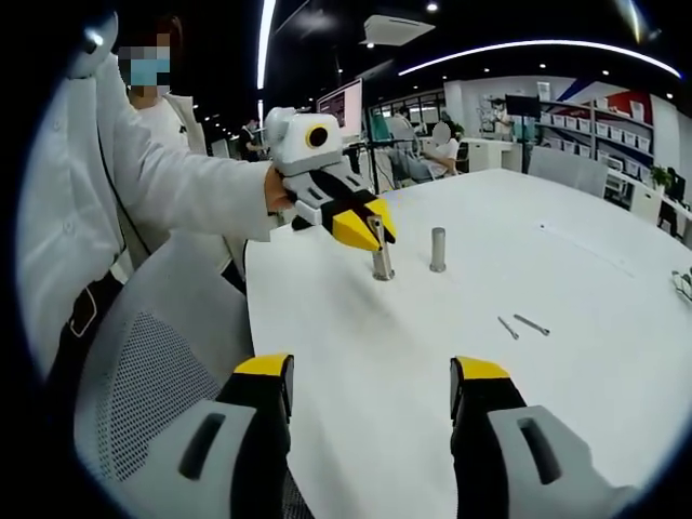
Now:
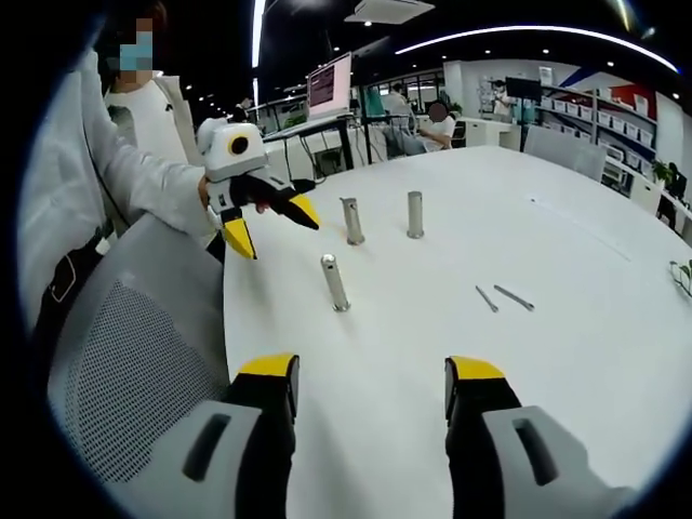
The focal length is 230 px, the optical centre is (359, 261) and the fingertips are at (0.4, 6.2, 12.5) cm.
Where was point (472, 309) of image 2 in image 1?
[493, 337]
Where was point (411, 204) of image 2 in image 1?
[435, 240]
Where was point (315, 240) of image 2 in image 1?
[341, 273]
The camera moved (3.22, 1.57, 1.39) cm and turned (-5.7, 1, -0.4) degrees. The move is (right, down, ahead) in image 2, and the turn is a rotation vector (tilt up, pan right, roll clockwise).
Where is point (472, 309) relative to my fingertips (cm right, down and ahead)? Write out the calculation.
Match in image 1: (493, 337)
Lens distortion: too large to triangulate
Depth by eye ≈ 20.2 cm
Right of the camera ≈ 11.0 cm
Down from the camera ≈ 4.7 cm
From the fingertips = (right, down, depth) - fingertips = (11.0, 4.7, 20.2) - (0.4, 6.2, 12.5) = (10.6, -1.5, 7.7) cm
If I closed now, would that point be between the fingertips? no
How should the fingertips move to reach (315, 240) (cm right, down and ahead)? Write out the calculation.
Match in image 1: (341, 273)
Lens distortion: small
With the camera's turn undone = (341, 273) rotated by (5.7, -1, 0.4) degrees = (337, 250)
Shift in x = 337 - 315 = 22 px
Pixels from centre = 337 - 359 = -22 px
Depth = (focal length × move right - pixels from centre × move ahead) / shift = (230 × 3.22 - (-22) × 1.39) / 22 = (740.6 - (-30.58)) / 22 = 771.18 / 22 = 35.1 cm
Right of the camera ≈ -6.9 cm
Down from the camera ≈ -3.2 cm
From the fingertips = (right, down, depth) - fingertips = (-6.9, -3.2, 35.1) - (0.4, 6.2, 12.5) = (-7.3, -9.4, 22.6) cm
If I closed now, would that point be between the fingertips? no
